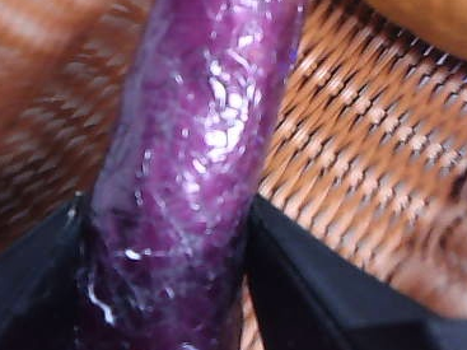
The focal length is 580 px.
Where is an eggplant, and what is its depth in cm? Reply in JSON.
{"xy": [159, 281], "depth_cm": 9.5}
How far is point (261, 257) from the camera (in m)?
0.10
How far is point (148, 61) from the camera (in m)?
0.11
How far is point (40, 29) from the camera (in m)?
0.21
